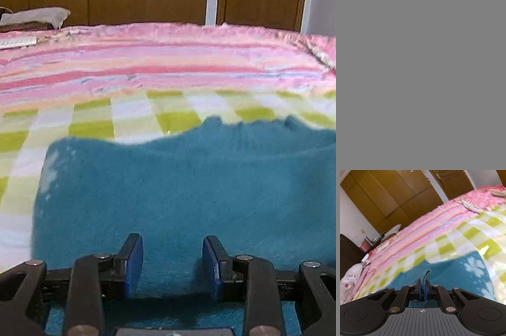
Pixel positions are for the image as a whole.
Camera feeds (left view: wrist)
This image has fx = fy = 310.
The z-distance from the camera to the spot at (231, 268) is 0.104 m.
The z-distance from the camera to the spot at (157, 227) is 0.197 m.
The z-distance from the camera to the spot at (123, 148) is 0.257 m.
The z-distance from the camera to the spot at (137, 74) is 0.563 m.
